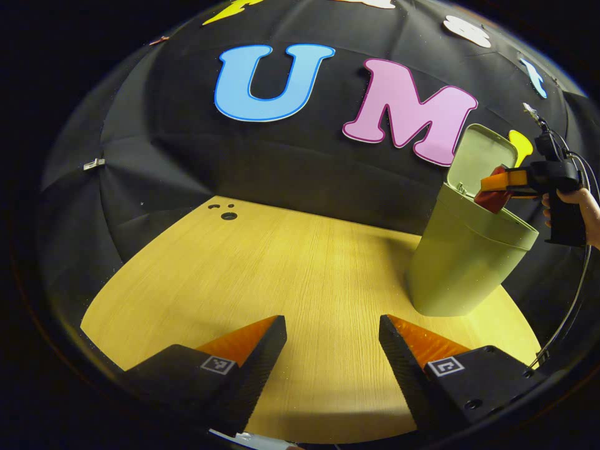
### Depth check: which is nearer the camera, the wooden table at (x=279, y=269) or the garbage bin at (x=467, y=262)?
the garbage bin

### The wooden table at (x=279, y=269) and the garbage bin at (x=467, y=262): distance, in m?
0.400 m

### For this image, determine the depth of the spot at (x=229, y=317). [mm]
318 mm

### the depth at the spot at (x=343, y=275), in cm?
46.6 cm

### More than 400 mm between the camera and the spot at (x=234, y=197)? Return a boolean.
true

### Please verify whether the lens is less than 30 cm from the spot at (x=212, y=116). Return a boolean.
false

